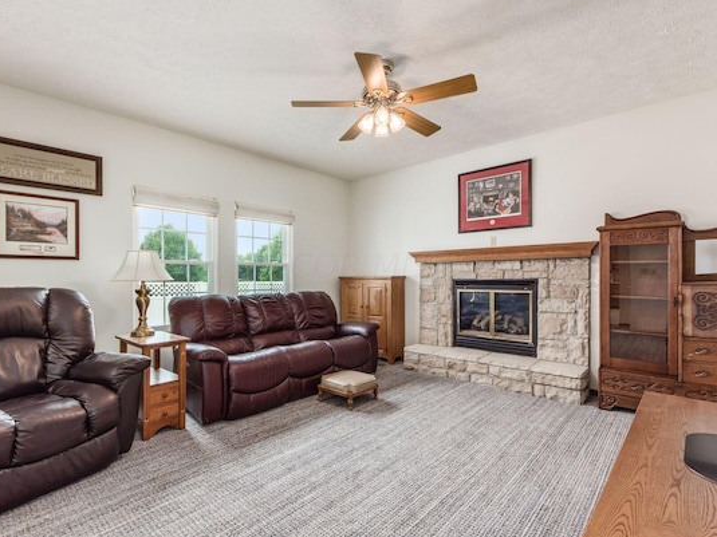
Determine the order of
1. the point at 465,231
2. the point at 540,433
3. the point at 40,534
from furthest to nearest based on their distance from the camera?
the point at 465,231 → the point at 540,433 → the point at 40,534

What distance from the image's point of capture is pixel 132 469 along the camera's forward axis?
2.28 metres

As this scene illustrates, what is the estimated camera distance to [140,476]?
87.0 inches

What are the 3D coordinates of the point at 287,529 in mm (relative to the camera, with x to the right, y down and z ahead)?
(-342, 1248, 1770)

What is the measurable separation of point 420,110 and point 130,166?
113 inches

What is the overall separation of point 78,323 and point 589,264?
4.55 m

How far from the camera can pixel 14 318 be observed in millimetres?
2504

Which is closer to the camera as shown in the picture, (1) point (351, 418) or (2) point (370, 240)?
(1) point (351, 418)

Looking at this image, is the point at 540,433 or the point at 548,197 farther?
the point at 548,197

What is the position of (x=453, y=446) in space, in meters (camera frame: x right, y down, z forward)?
(0.66, 1.25, 2.61)

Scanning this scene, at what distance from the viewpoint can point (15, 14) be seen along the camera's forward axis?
209 cm

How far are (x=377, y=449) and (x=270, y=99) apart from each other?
291cm

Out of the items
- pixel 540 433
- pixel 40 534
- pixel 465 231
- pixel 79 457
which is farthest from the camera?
pixel 465 231

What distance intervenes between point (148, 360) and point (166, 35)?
2.15m

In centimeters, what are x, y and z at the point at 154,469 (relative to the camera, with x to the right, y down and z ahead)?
(-127, 125, 229)

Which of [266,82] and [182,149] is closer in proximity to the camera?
[266,82]

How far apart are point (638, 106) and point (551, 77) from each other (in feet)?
3.97

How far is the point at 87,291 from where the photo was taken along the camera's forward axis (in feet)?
11.0

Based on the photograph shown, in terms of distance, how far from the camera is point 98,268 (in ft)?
11.2

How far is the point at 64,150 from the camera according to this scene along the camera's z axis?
3.19 meters

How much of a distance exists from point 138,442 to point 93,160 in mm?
2515

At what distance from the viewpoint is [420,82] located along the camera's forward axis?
9.53 ft

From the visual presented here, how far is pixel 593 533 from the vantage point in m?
1.03
